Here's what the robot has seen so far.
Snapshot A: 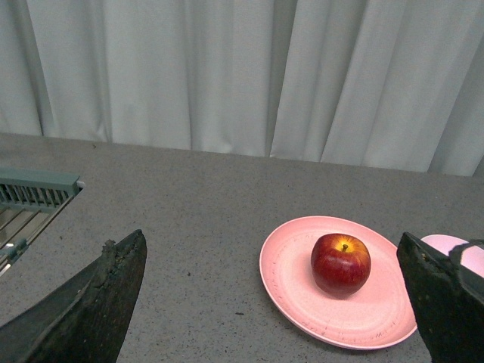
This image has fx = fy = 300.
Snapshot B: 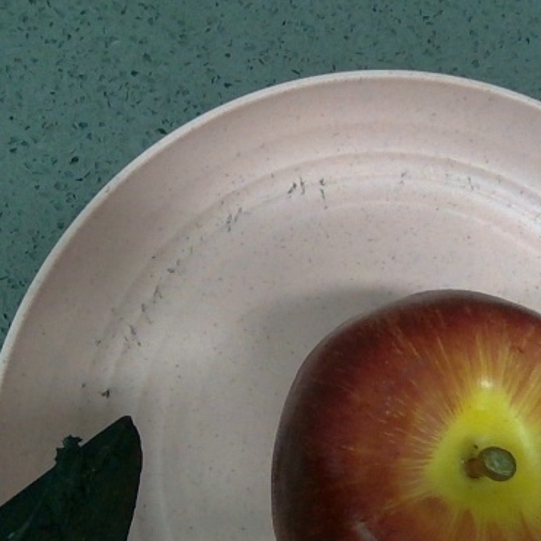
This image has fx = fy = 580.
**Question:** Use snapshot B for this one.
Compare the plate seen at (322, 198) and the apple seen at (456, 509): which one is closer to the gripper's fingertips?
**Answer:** The apple.

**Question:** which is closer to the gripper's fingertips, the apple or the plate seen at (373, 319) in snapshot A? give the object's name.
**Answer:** The apple.

